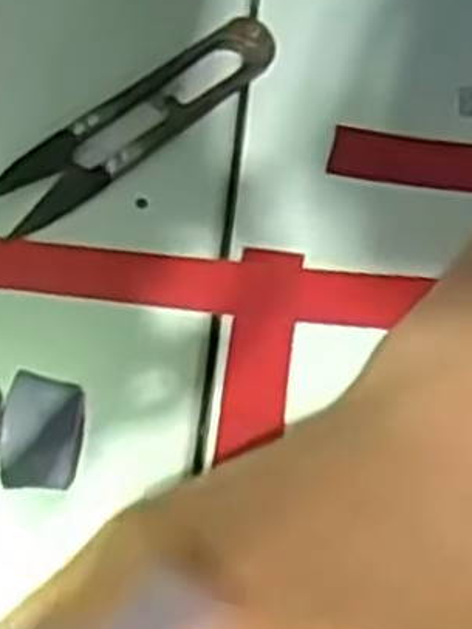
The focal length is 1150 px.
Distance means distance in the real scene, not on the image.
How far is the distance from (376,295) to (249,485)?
0.311 feet

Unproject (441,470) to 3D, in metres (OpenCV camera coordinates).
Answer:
(0.043, 0.032, 0.246)

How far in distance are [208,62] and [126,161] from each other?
0.155 ft

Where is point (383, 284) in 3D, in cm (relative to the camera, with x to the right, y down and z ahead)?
(4.1, -0.9, 32.7)

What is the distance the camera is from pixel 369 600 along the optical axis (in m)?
0.219

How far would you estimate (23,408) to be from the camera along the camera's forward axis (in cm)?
16.9

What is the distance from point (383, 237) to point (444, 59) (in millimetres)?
68

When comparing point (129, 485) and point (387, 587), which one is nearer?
point (387, 587)

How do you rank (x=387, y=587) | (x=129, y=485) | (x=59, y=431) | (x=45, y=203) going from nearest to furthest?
(x=59, y=431) → (x=387, y=587) → (x=129, y=485) → (x=45, y=203)

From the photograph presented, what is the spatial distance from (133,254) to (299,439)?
88mm

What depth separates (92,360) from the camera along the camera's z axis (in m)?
0.311

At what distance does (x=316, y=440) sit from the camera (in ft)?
0.847

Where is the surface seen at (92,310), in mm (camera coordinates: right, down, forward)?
(-40, -1, 316)

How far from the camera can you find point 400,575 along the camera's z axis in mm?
224

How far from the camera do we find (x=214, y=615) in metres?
0.215

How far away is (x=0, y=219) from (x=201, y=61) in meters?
0.081

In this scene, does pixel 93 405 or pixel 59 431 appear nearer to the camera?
pixel 59 431

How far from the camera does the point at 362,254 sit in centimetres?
33.0

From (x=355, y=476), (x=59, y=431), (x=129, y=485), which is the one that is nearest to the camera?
(x=59, y=431)

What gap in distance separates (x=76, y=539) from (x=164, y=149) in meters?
0.116

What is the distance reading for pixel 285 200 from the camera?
33.3 centimetres

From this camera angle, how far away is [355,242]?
0.331 metres

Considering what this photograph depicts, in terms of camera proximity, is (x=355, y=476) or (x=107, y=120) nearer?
(x=355, y=476)
